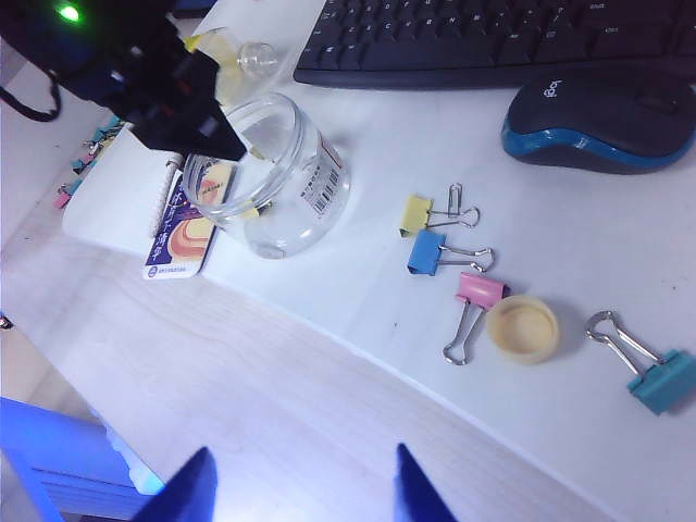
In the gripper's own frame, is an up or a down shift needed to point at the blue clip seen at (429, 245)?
Move the gripper down.
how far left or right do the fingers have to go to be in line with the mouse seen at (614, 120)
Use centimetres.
Maybe 13.5 cm right.
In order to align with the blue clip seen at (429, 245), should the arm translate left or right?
For the blue clip seen at (429, 245), it's right.
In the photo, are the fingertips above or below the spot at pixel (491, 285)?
The fingertips appear below the spot at pixel (491, 285) in the photo.
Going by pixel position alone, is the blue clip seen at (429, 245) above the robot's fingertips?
Yes.
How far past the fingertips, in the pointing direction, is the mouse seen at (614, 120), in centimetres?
Approx. 18.8 cm.
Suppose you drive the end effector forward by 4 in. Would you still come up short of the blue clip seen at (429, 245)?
yes
